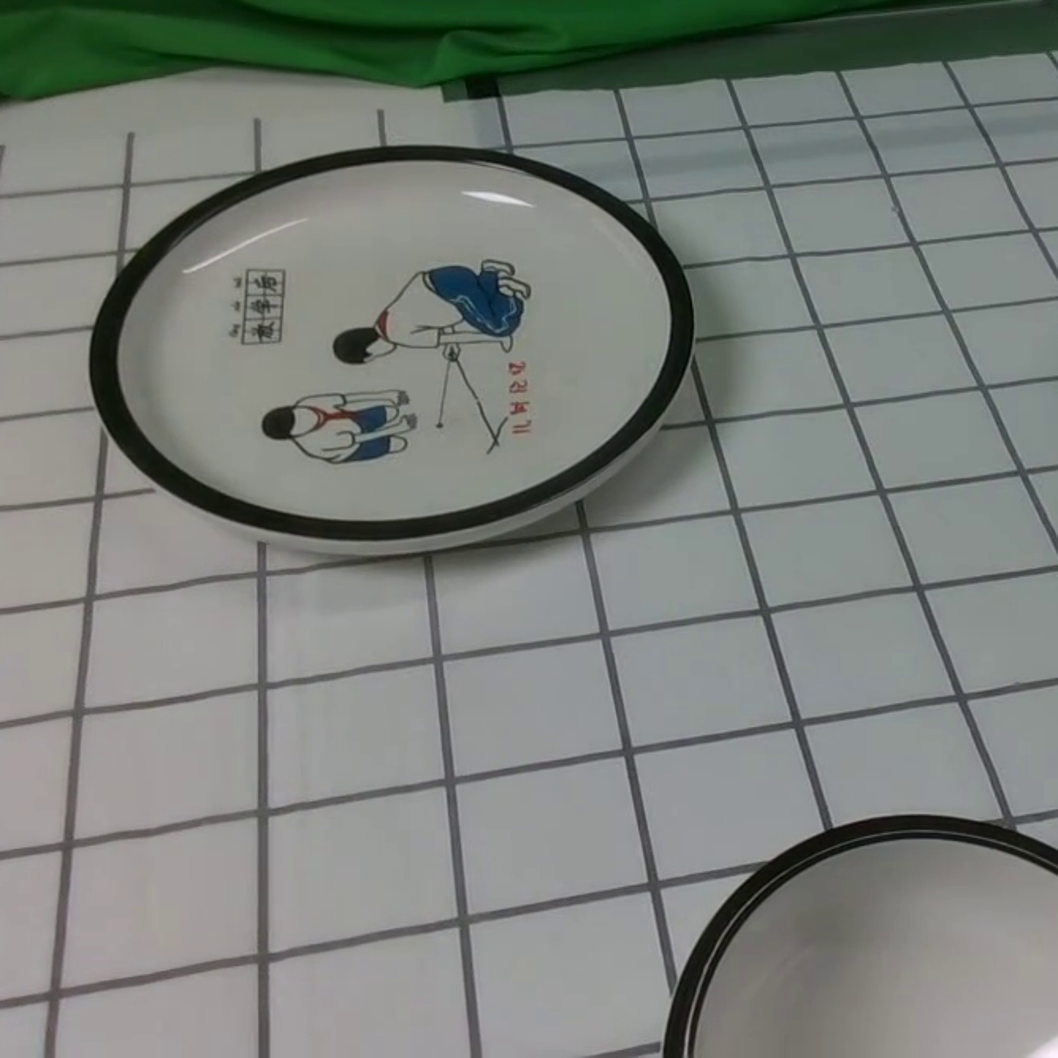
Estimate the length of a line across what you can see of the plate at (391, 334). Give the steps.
Actual size ≈ 18.6 cm
Edges: (91, 350), (691, 350)
Size in pixels = 691 - 91 = 600 px
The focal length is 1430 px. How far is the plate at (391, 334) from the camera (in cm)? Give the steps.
Distance = focal length * actual size / size in pixels = 1430 * 18.6 / 600 = 44.3 cm
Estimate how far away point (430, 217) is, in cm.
51.8
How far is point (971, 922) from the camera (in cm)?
32.0
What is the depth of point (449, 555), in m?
0.427
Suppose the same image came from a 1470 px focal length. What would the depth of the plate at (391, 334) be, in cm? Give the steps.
Distance = focal length * actual size / size in pixels = 1470 * 18.6 / 600 = 45.6 cm
